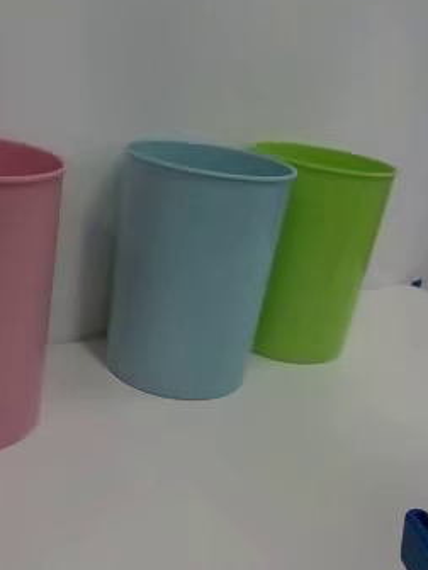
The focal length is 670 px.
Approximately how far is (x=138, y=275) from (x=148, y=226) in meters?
0.05

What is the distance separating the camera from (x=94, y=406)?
2.009 feet

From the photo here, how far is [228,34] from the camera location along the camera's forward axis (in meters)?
0.72

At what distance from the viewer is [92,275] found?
0.71m

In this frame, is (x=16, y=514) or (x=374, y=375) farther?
(x=374, y=375)

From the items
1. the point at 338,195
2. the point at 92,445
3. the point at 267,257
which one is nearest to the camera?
the point at 92,445

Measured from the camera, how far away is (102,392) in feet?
2.10

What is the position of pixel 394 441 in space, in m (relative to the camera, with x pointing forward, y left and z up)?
(0.639, -0.171, -0.151)

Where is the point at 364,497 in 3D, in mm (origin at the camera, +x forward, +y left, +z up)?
(537, -121, -173)

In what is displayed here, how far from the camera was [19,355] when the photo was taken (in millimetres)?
502

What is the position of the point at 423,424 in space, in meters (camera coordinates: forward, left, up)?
(0.681, -0.211, -0.142)

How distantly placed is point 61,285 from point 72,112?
173 millimetres

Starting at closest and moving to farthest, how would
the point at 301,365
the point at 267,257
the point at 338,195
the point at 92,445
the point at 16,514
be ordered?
the point at 16,514 < the point at 92,445 < the point at 267,257 < the point at 338,195 < the point at 301,365

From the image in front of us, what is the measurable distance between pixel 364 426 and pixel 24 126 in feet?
1.41

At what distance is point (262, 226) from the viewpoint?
617mm

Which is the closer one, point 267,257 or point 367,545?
point 367,545

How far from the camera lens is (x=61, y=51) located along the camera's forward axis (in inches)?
23.69

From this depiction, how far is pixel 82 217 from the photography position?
67.6cm

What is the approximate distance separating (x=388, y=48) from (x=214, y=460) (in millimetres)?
588

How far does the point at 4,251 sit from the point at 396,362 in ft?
1.77

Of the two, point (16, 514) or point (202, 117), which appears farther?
point (202, 117)

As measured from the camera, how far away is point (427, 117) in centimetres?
99.0

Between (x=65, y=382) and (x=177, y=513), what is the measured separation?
0.21m
